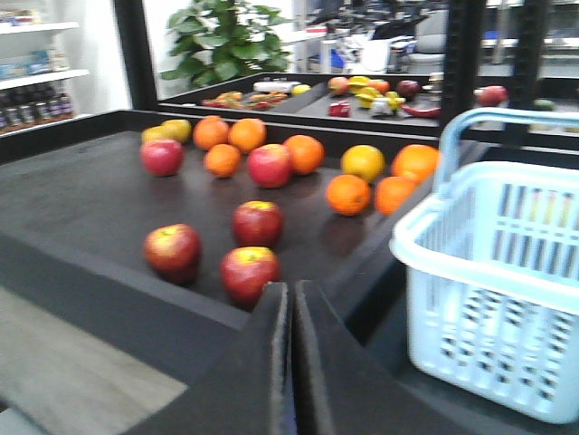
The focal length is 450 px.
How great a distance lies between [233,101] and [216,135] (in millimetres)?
595

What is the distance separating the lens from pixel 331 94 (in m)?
1.895

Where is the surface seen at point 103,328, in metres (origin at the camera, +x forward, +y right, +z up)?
(0.591, -0.241, -0.163)

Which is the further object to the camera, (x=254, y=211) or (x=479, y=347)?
(x=254, y=211)

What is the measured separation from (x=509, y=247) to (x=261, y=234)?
13.30 inches

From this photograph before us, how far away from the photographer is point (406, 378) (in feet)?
1.486

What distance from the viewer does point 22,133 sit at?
1.278 meters

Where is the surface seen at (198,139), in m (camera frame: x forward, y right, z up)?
(1.235, -0.246, 0.178)

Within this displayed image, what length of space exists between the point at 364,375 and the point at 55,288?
0.653m

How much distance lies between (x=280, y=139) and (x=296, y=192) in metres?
0.314

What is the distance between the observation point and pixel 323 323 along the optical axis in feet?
0.305

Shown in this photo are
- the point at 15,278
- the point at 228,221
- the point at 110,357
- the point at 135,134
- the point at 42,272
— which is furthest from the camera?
the point at 135,134

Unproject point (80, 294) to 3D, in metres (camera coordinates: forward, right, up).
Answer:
(0.590, -0.271, -0.118)

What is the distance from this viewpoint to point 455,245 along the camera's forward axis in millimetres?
549

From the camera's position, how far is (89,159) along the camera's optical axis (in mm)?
1246

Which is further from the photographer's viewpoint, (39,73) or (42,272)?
(39,73)

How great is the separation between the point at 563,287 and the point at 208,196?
0.727m

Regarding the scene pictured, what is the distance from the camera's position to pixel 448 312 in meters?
0.401

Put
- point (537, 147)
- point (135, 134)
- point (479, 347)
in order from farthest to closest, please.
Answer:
1. point (135, 134)
2. point (537, 147)
3. point (479, 347)

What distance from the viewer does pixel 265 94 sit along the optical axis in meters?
1.947

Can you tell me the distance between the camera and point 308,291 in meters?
0.112

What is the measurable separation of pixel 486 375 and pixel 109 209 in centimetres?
74.9

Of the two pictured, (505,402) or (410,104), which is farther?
(410,104)
